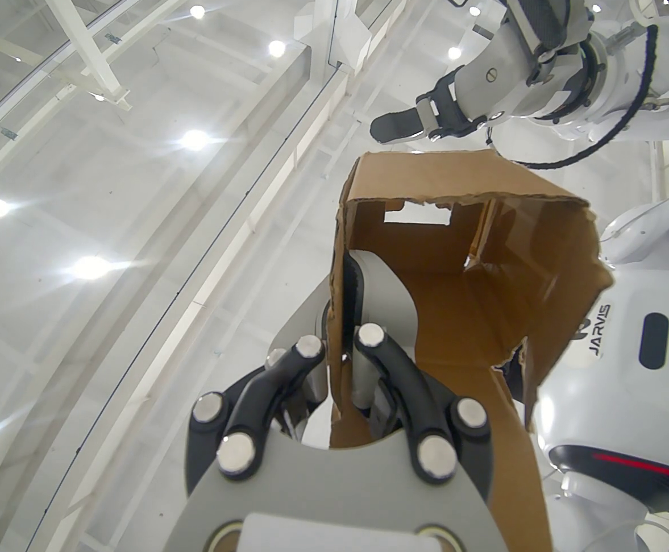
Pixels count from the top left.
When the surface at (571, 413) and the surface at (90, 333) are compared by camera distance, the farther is the surface at (90, 333).
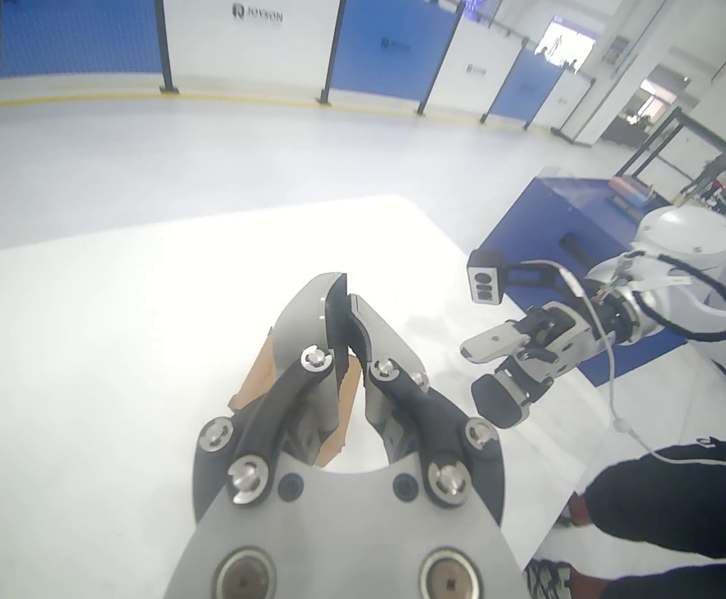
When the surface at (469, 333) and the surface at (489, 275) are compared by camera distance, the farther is the surface at (469, 333).
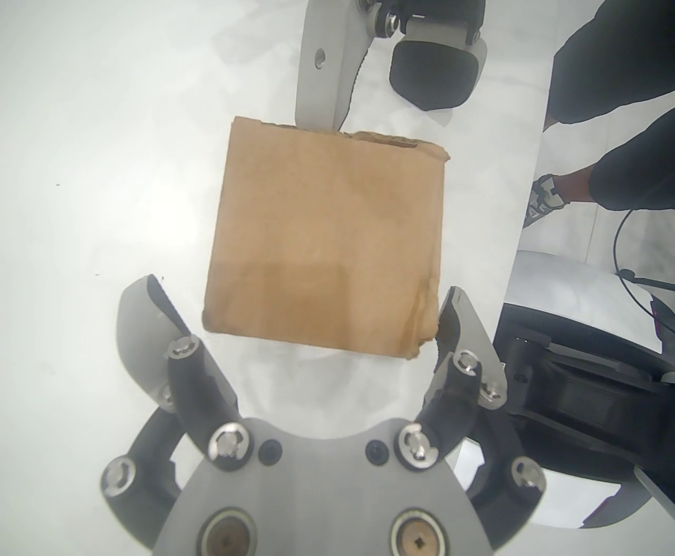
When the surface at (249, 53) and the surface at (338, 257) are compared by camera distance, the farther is the surface at (249, 53).
